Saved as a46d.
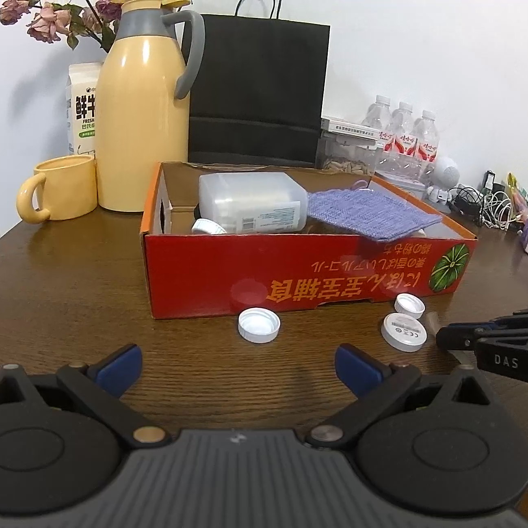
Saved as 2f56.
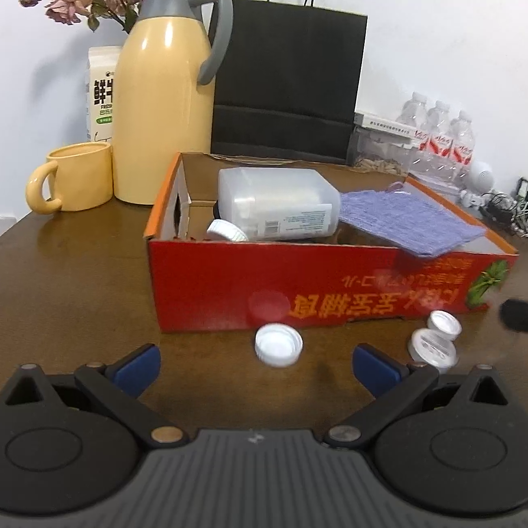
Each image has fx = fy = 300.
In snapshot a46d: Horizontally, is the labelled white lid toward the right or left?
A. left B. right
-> B
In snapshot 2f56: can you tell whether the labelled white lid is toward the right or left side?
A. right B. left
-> A
